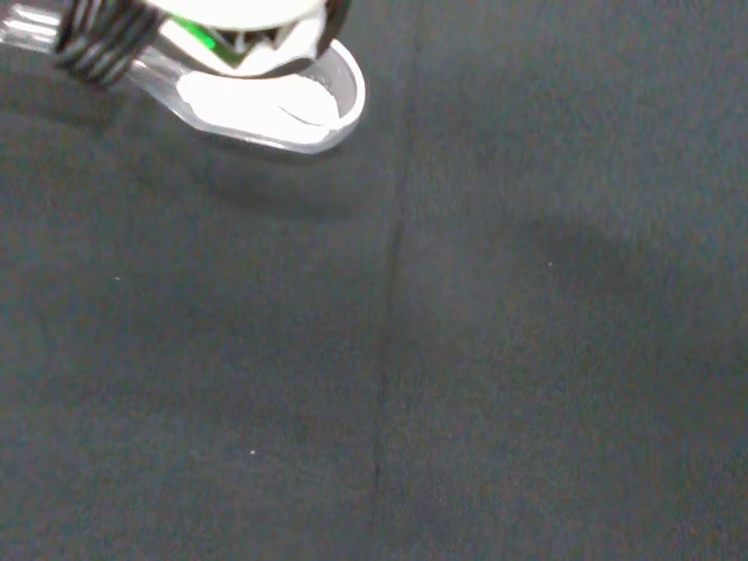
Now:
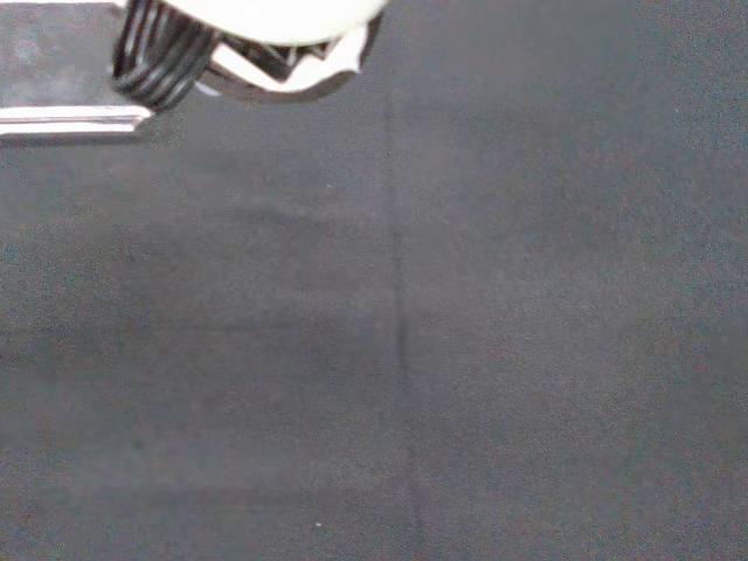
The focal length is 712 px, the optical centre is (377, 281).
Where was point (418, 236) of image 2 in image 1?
[435, 111]
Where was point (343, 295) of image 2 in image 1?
[328, 170]
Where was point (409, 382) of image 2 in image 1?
[393, 294]
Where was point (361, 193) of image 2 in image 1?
[372, 43]
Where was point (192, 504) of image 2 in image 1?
[98, 402]
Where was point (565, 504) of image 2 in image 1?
[556, 470]
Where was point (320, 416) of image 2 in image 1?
[276, 318]
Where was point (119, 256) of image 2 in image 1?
[49, 71]
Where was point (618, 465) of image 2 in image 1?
[629, 433]
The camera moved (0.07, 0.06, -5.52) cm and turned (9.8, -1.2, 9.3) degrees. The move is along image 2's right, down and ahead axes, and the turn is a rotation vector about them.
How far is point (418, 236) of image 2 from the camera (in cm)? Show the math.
In image 1: (435, 111)
Lens distortion: small
Corrected for the turn = (435, 111) rotated by (-9.8, 1.2, -9.3) degrees = (430, 227)
Disparity in x = 430 - 418 = 12 px
Pixels from centre = 430 - 377 = 53 px
Depth = (focal length * move right - pixels from centre * move ahead) / disparity = (712 * 0.07 - 53 * (-5.52)) / 12 = (49.84 - (-292.56)) / 12 = 342.4 / 12 = 28.5 cm
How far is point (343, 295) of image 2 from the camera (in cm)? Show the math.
In image 1: (328, 170)
Lens distortion: small
Corrected for the turn = (328, 170) rotated by (-9.8, 1.2, -9.3) degrees = (336, 300)
Disparity in x = 336 - 343 = -7 px, too small to triangulate
Depth by eye ~ 27.6 cm
